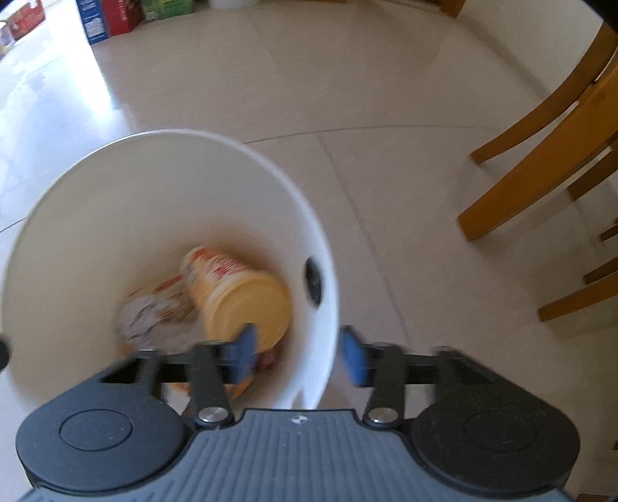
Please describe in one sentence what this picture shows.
A robotic gripper is positioned over an open white container holding a cylindrical item with an orange end and some crumpled packaging, on a light tiled floor with wooden furniture legs to the right.
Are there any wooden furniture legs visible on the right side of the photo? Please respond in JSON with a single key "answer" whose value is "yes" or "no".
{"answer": "yes"}
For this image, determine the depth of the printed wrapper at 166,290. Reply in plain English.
31 cm.
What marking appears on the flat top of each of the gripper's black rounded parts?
A circular outline
